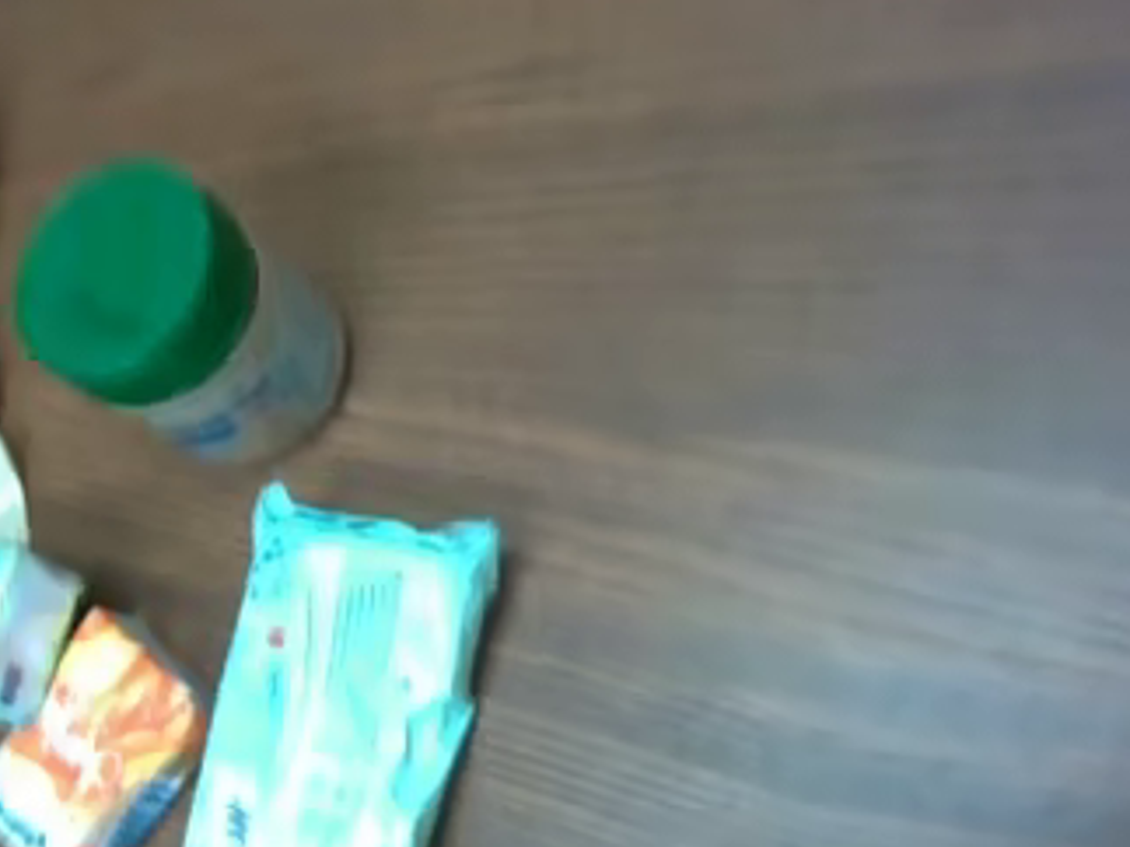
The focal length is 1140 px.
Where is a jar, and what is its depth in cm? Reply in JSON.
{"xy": [176, 327], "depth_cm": 29.5}
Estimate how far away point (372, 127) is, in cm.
38.8
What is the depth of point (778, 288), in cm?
31.9
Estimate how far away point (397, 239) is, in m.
0.374
